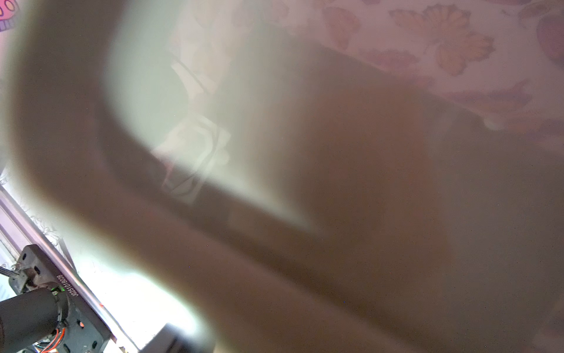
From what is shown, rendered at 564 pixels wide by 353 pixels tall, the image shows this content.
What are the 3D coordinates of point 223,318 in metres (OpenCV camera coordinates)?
(-0.047, 0.120, 0.176)

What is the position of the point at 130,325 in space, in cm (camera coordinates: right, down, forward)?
(-20.1, 19.5, 27.2)

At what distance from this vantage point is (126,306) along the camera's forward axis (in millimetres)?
276

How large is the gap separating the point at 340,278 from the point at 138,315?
0.900 ft

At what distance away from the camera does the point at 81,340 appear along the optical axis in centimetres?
27.5

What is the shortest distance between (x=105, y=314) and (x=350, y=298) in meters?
0.372

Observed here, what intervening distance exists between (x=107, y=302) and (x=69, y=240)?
0.113 m

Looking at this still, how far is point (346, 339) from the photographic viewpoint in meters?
0.074

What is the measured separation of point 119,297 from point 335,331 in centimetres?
29.7

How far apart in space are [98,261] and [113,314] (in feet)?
0.239

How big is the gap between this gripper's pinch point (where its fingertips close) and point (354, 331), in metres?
0.036

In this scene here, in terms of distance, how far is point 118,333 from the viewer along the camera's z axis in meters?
0.276

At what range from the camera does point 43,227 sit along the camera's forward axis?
325 millimetres

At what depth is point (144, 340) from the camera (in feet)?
0.872

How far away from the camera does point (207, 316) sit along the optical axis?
0.077 metres

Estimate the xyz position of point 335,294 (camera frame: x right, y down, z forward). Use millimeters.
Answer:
(65, 127, 223)

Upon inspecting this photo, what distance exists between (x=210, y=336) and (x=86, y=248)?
33.9 centimetres

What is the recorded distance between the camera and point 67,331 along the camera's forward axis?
28.1 cm

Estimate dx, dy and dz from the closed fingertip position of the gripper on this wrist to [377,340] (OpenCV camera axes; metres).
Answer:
(0.030, -0.004, -0.036)

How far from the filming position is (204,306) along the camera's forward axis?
0.074 meters
